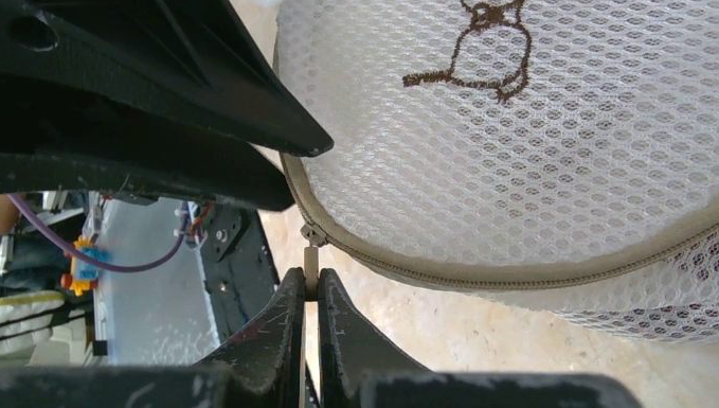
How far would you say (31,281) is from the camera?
2.586 m

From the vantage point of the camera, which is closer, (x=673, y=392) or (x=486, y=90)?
(x=486, y=90)

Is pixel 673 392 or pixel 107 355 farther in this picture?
pixel 107 355

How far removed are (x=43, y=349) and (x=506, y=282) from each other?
3.449 metres

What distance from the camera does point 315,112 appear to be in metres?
0.157

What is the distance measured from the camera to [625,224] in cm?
12.1

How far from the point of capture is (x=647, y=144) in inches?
4.90

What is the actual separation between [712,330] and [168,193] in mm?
202

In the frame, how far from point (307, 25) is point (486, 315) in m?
0.175

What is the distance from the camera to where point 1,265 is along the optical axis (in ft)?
7.940

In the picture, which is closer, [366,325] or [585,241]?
[366,325]

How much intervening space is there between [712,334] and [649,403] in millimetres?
38

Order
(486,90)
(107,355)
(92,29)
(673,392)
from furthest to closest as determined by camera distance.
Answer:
(107,355) > (673,392) > (486,90) > (92,29)

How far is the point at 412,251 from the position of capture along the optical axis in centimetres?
13.4

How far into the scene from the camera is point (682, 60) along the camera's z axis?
0.127 m

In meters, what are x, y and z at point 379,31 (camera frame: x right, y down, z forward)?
(0.007, -0.059, 0.158)

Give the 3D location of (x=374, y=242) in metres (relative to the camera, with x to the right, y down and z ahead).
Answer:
(0.004, 0.011, 0.138)

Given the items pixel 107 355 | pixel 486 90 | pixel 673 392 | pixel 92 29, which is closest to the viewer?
pixel 92 29

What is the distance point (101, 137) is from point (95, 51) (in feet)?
0.115

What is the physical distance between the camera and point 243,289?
448mm

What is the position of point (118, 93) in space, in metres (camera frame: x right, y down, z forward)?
(-0.062, -0.028, 0.114)

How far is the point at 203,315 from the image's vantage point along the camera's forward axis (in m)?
0.502
